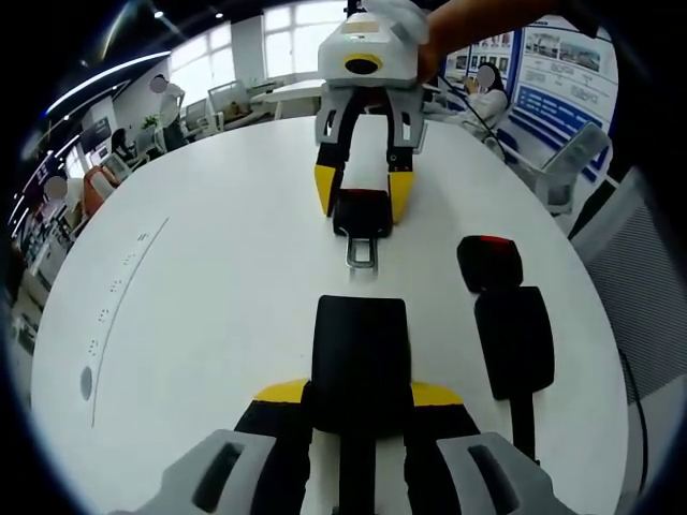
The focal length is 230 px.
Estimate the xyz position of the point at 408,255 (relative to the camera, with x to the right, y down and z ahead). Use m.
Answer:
(0.046, -0.019, 0.187)

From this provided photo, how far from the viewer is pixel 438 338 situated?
0.142 meters

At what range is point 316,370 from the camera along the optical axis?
10.0 centimetres

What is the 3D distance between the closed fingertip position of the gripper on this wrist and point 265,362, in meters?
0.062

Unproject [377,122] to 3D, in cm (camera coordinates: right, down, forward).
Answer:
(5.6, -37.5, 45.7)

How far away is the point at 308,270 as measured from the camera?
0.177 meters

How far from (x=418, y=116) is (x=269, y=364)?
22.7cm

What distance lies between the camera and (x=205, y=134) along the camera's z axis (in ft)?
6.550

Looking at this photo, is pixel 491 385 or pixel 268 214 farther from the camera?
pixel 268 214

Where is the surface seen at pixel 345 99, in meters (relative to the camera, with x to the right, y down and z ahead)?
(-0.008, -0.168, 0.166)

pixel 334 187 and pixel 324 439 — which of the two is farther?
pixel 334 187

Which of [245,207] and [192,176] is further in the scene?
[192,176]

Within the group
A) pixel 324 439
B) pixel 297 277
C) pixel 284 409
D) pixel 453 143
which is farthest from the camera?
pixel 453 143

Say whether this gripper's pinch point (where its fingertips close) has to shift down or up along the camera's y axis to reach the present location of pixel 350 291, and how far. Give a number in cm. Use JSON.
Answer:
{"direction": "up", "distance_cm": 4.9}

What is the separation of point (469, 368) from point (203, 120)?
3566mm

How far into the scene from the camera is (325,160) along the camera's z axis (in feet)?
0.635

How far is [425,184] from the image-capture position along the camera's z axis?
0.864 feet

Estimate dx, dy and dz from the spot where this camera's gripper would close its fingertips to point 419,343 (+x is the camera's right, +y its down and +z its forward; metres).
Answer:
(0.039, -0.016, 0.025)

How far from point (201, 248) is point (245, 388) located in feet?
0.506

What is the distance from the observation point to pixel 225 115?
1760 millimetres

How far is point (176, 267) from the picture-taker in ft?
0.592

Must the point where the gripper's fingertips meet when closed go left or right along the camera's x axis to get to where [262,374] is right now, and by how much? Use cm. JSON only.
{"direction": "left", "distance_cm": 6.1}

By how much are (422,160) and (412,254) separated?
0.215m

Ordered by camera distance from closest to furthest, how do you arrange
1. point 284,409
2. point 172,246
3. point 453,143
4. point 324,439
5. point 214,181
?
point 284,409
point 324,439
point 172,246
point 214,181
point 453,143

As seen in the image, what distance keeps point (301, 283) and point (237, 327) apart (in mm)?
58

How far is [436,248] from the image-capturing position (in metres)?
0.193

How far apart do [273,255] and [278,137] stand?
0.363m
